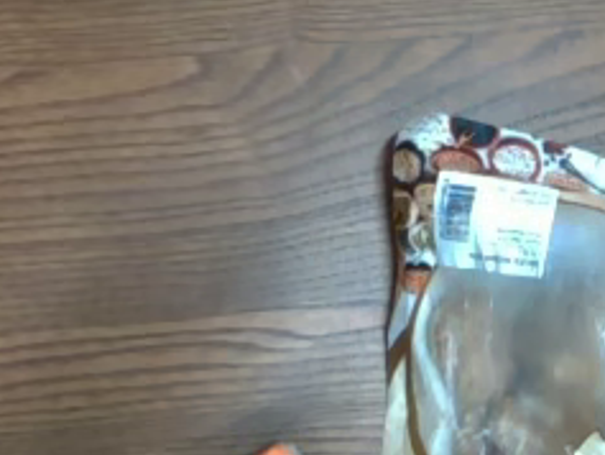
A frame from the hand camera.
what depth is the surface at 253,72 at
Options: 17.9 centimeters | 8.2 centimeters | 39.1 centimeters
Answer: 39.1 centimeters
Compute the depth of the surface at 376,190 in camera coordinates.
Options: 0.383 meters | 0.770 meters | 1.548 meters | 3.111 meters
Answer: 0.383 meters
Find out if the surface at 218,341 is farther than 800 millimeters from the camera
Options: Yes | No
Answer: No
